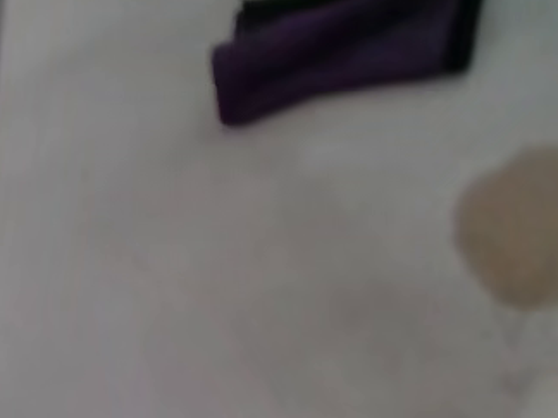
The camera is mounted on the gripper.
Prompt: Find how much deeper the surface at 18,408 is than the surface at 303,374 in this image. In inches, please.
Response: 2.9

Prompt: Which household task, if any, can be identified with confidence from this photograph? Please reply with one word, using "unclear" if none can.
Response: Unclear

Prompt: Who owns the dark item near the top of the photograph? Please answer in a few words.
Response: The photograph cannot show that.

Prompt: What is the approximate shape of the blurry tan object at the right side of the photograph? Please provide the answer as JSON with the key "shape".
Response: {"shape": "rounded"}

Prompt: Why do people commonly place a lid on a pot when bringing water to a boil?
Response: A lid traps heat, so the water boils sooner.

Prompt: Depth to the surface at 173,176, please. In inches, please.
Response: 19.8

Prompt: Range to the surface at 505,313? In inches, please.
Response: 15.2

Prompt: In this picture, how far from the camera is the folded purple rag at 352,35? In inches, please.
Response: 18.2

